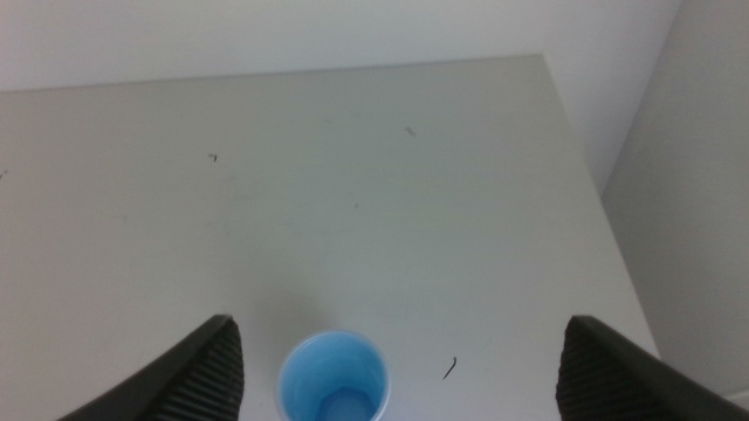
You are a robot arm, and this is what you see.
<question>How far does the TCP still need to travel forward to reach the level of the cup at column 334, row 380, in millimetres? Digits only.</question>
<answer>217</answer>
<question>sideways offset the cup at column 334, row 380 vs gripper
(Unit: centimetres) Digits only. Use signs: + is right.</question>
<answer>-3.5</answer>
